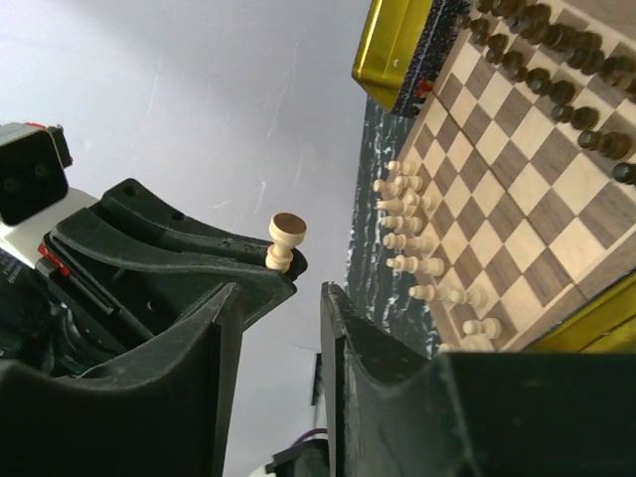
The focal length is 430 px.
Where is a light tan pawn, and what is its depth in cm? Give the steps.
Location: (288, 228)
Opposite edges: (275, 269), (292, 214)
Size in pixels = √((292 - 275)² + (269 - 214)²) = 58 px
True size ≈ 2.6 cm
Distance from the camera = focal length · true size / size in pixels = 430 · 2.6 / 58 = 19.3 cm
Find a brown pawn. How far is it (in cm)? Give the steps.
Location: (610, 143)
Opposite edges: (578, 136), (628, 149)
Size in pixels = √((628 - 578)² + (149 - 136)²) = 52 px
True size ≈ 3.0 cm
Distance from the camera = focal length · true size / size in pixels = 430 · 3.0 / 52 = 24.8 cm
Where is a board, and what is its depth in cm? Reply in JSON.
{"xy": [538, 226], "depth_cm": 30.5}
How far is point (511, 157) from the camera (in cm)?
33.7
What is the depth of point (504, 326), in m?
0.329
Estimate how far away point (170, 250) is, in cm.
21.0
